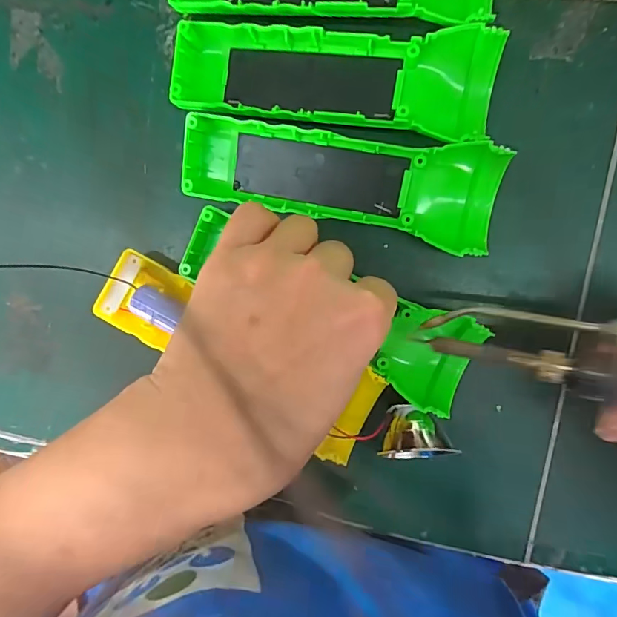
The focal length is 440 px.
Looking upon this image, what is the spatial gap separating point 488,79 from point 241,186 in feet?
0.450

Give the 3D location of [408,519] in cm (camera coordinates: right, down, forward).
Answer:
(5.8, 12.3, 25.4)

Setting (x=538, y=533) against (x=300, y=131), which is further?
(x=538, y=533)

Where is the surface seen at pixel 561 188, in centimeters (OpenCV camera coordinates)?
(13.0, -6.2, 22.4)

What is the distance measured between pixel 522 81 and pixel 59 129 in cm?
26.0

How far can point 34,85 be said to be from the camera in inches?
10.11

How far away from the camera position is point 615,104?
0.711ft

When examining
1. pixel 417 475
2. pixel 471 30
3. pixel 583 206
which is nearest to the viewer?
pixel 471 30

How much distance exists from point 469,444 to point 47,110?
31.2 cm

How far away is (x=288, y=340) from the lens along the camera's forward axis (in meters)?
0.147

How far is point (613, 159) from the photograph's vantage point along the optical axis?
0.220 m

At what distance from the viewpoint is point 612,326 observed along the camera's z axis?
6.49 inches

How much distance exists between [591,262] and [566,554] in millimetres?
163

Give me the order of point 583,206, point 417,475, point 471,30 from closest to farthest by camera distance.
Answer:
point 471,30 < point 583,206 < point 417,475

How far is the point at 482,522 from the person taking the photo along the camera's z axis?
246 millimetres

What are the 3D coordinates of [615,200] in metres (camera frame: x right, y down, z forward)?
(0.157, -0.055, 0.222)

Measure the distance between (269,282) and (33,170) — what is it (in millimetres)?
198

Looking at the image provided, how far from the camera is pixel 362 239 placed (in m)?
0.236

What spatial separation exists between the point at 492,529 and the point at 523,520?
0.018m

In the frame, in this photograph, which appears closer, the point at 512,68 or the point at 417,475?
the point at 512,68

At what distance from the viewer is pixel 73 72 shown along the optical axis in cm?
25.5

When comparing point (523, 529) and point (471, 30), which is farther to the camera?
point (523, 529)

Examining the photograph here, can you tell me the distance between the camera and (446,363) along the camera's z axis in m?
0.236
